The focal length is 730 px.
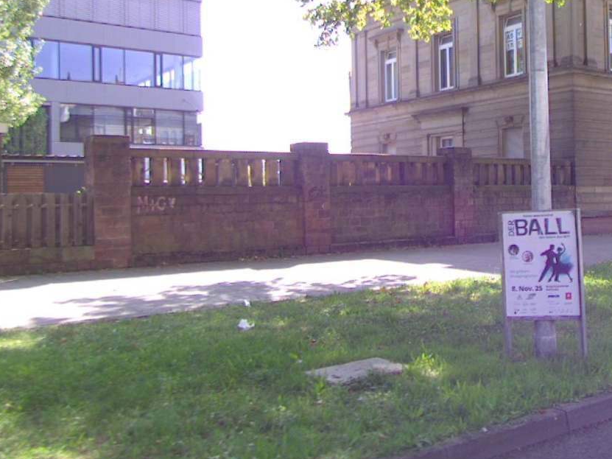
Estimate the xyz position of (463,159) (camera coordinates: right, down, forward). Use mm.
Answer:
(4334, -1839, 19653)

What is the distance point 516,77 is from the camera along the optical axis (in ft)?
79.0

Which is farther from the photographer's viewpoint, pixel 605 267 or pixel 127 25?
pixel 127 25

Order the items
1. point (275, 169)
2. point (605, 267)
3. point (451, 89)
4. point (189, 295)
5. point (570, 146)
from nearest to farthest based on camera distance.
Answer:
point (189, 295), point (605, 267), point (275, 169), point (570, 146), point (451, 89)

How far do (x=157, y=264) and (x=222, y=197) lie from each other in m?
2.07

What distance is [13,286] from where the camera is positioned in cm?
1218

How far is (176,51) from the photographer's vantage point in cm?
5181

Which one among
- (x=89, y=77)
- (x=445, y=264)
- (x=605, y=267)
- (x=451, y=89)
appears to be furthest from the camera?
(x=89, y=77)

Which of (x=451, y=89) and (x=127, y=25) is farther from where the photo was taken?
(x=127, y=25)

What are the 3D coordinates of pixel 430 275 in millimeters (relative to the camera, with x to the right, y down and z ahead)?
(2092, 743, 12127)

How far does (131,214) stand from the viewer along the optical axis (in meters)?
15.3

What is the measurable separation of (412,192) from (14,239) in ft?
30.8

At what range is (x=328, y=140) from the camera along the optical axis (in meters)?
17.5

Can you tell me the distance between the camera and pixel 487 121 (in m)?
25.7

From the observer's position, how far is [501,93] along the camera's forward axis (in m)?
25.0

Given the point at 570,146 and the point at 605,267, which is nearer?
the point at 605,267

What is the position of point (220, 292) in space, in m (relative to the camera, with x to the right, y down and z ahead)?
(-1.19, 0.86, 10.92)

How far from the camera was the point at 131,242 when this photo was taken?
15.3m

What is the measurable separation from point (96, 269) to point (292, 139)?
542 centimetres

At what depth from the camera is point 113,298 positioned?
10.7 metres

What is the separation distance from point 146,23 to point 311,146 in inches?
1447

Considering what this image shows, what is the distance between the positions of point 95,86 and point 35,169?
26658 millimetres

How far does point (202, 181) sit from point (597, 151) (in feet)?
44.3
